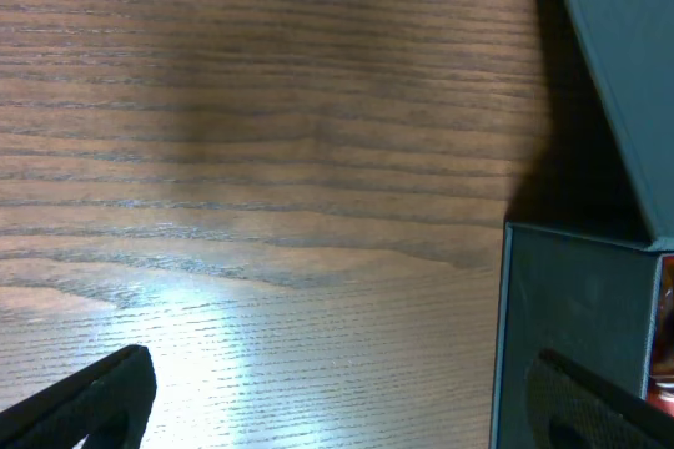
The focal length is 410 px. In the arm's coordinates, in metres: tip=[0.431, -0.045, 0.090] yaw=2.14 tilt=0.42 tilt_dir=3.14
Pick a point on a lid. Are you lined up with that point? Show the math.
Lid: at (655, 43)
Where the gripper would land: (285, 274)
Offset right in the picture ≈ 0.146 m
Offset up in the picture ≈ 0.101 m
Picture right, in the arm's axes = (cos(yaw), sin(yaw)) = (cos(2.14), sin(2.14)) = (-0.539, 0.842)
Picture up, in the arm's axes = (-sin(yaw), cos(yaw)) = (-0.842, -0.539)
Move = offset right · picture right + offset up · picture up = 0.146 · (-0.539, 0.842) + 0.101 · (-0.842, -0.539) = (-0.164, 0.068) m
New position = tip + move = (0.431, -0.045) + (-0.164, 0.068) = (0.267, 0.023) m
Length of the move = √((-0.164)² + 0.068²) = 0.178 m
Lined up (within 0.02 m)? 0.178 ≥ 0.02, so no
